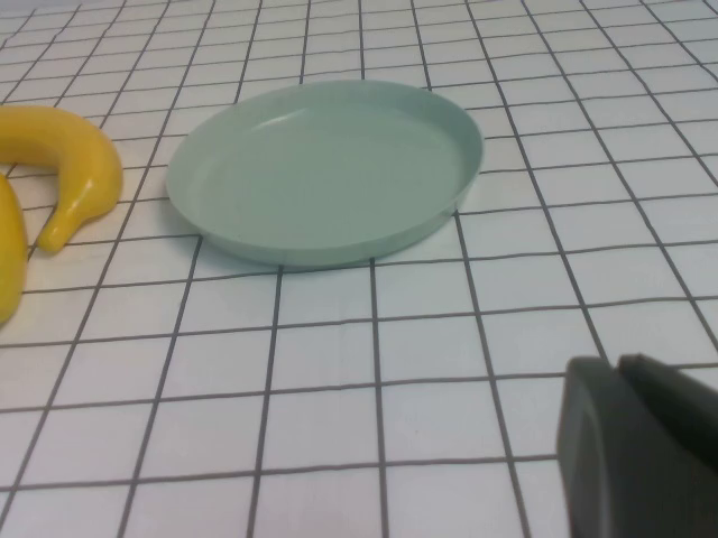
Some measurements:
From the camera's point of view, how much farther is the green plate at 324,174 than the spot at 712,453?
32.9 centimetres.
Can you measure the spot at 332,297 to the green plate at 324,174?
11.0 centimetres.
The spot at 601,348 is how far from the camera?
29.7 centimetres.
Which of the spot at 332,297 and the spot at 274,462 is the camera farther from?
The spot at 332,297.
Depth to the spot at 574,233, please.
36.0 centimetres.
depth from camera for the spot at 526,237
36.1 centimetres.
What distance separates the spot at 649,107 from the camera?
46.7 centimetres.
